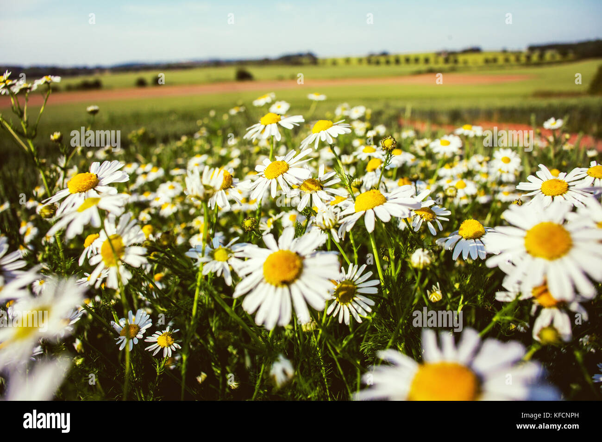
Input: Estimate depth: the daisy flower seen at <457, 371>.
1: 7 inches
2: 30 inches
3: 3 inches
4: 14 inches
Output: 3
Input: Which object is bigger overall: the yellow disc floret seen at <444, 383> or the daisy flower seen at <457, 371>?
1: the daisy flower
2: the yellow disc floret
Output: 1
